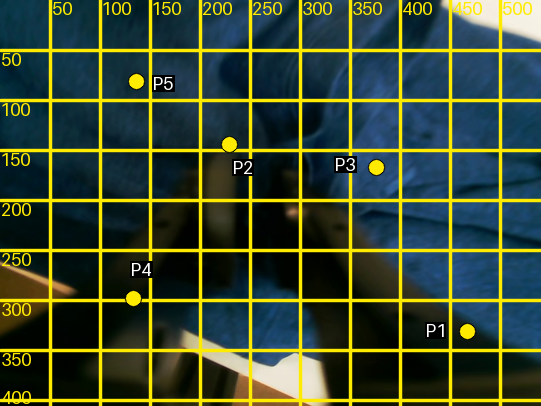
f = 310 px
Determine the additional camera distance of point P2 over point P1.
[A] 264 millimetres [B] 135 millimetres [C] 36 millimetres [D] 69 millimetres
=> D
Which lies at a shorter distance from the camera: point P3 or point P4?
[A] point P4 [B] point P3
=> A
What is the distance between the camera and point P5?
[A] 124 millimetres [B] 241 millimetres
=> A
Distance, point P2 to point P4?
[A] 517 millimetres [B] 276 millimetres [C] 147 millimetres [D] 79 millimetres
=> D
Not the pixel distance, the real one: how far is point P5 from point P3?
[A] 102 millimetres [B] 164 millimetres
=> A
